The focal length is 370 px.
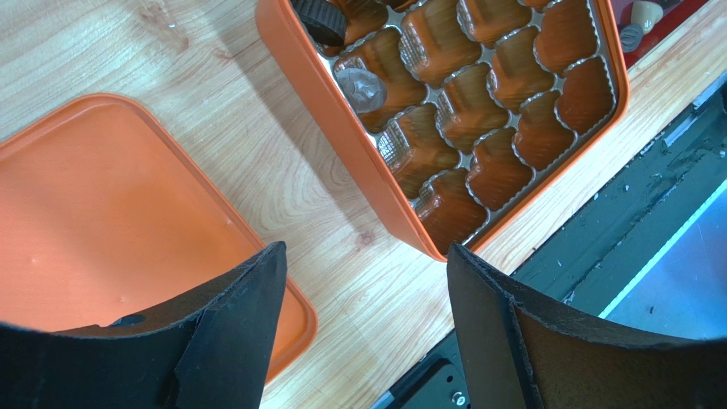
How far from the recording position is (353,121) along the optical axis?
0.580 ft

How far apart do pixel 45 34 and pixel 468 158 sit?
218mm

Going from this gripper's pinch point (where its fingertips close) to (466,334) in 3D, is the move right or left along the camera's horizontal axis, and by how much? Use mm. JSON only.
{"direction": "right", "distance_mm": 32}

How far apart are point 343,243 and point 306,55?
0.126 meters

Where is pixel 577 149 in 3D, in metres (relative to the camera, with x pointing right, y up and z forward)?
(0.141, 0.040, 0.247)

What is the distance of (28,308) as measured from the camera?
7.23 inches

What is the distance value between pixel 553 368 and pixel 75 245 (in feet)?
0.722

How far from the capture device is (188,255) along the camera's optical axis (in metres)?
0.209

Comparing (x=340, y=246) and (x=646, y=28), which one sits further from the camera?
(x=646, y=28)

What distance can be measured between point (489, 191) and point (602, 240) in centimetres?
18.7

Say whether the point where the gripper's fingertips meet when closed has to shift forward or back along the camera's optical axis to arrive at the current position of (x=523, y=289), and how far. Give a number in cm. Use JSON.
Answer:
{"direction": "back", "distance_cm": 5.3}

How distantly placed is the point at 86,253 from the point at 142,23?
12.1 cm

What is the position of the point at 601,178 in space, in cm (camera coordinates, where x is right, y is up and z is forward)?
(21.8, 2.8, 34.3)

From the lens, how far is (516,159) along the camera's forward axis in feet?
0.796

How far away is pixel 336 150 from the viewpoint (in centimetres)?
23.0

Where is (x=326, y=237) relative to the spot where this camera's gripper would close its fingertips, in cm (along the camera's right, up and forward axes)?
(-2.7, -0.1, 9.5)

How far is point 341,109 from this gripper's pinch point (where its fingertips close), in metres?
0.072

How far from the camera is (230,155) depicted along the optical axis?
0.210 metres

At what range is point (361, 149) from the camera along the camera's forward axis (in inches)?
7.49

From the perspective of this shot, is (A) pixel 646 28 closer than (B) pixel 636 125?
Yes

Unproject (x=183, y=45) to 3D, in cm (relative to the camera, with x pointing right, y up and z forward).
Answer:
(-9.7, 8.5, 19.1)

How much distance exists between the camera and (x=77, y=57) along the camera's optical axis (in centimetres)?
17.5

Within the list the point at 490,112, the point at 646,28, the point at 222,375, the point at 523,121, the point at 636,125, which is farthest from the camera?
the point at 636,125

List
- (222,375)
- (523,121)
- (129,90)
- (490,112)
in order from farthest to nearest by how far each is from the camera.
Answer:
(523,121) → (490,112) → (129,90) → (222,375)

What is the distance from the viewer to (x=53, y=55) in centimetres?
17.1

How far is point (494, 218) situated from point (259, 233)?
0.146 metres

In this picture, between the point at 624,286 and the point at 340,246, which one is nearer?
the point at 340,246
